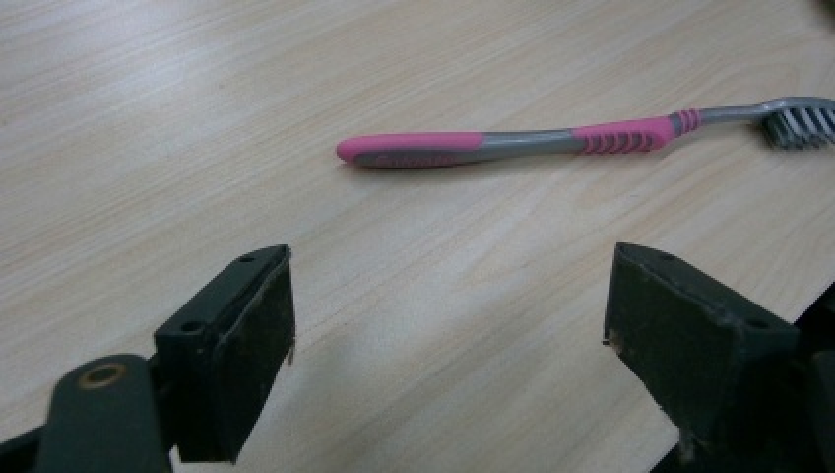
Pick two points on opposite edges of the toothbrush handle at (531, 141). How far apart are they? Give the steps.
True span ≈ 12.9 cm
Edge pixels: (339, 156), (693, 129)
Apparent span = sqrt((693 - 339)^2 + (156 - 129)^2) = 355 px
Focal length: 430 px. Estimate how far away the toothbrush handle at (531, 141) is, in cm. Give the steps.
Distance from the camera = focal length * true span / apparent span = 430 * 12.9 / 355 = 15.6 cm
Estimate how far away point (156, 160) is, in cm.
14.8
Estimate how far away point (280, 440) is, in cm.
11.0
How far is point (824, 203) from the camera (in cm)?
15.0
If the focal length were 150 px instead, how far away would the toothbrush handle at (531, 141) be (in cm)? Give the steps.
Distance from the camera = focal length * true span / apparent span = 150 * 12.9 / 355 = 5.5 cm
